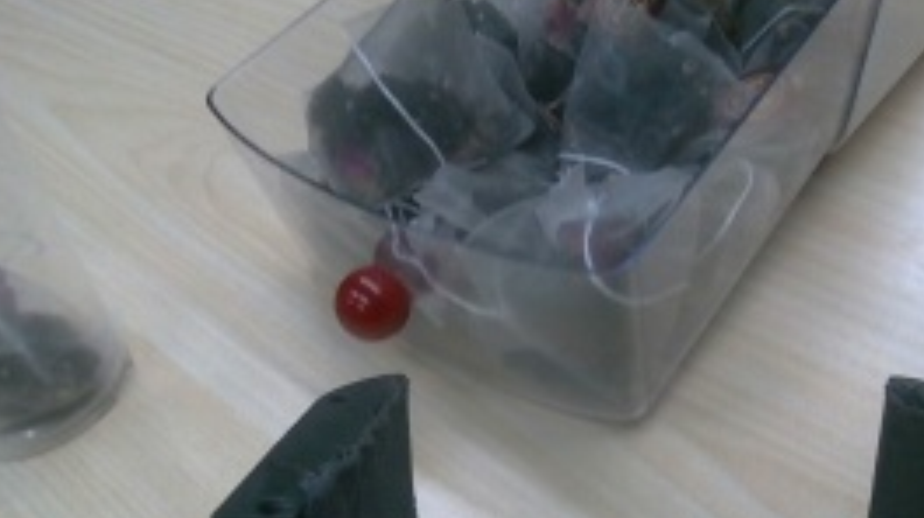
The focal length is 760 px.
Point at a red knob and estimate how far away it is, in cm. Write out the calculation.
Location: (372, 302)
Endpoints: (354, 269), (391, 333)
Apparent span = sqrt((391 - 354)**2 + (333 - 269)**2) = 74 px
Actual span ~ 1.6 cm
Distance from the camera = focal length * actual span / apparent span = 760 * 1.6 / 74 = 16.4 cm
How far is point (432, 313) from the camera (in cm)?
18.2
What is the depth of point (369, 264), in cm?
17.6
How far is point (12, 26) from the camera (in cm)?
34.6
